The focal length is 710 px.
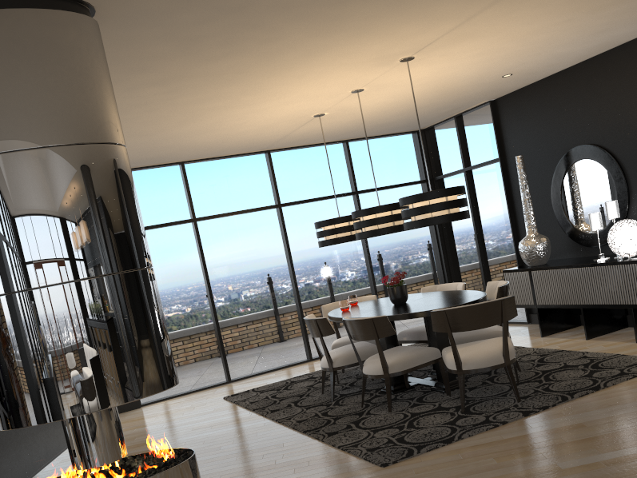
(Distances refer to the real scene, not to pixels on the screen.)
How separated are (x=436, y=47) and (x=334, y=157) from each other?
157 inches

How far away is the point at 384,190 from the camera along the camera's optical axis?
9687 mm

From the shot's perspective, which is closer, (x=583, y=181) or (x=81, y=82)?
(x=81, y=82)

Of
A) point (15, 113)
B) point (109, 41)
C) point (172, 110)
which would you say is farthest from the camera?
point (172, 110)

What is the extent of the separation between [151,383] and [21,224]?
90 cm

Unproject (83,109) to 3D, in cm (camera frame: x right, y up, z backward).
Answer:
(-105, 57, -330)

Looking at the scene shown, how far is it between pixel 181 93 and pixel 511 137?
4.39 metres

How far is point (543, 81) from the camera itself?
25.4 feet

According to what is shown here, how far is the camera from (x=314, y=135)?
8.62m

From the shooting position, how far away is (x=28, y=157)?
3.16 meters

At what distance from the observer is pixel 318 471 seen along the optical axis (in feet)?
14.6

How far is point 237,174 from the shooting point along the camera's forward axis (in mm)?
8942

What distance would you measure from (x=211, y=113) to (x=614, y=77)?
3835mm

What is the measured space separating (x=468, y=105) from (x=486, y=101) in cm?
21

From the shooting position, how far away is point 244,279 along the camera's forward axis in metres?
8.85

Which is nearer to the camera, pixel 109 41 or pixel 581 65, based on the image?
pixel 109 41

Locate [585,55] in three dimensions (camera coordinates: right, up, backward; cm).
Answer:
(259, 177, -695)

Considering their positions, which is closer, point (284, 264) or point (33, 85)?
point (33, 85)

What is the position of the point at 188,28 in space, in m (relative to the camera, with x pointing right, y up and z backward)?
(-0.71, 1.15, -4.06)

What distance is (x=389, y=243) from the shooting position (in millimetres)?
9654

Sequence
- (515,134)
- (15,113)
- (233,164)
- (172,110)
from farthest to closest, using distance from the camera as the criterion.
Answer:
(233,164) > (515,134) > (172,110) > (15,113)

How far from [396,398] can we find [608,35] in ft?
12.0

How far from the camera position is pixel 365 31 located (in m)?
4.76
